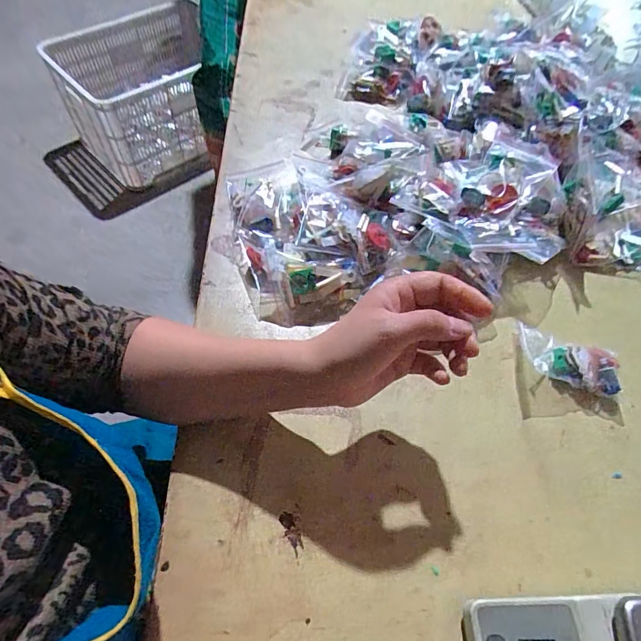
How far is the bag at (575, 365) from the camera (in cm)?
43.8
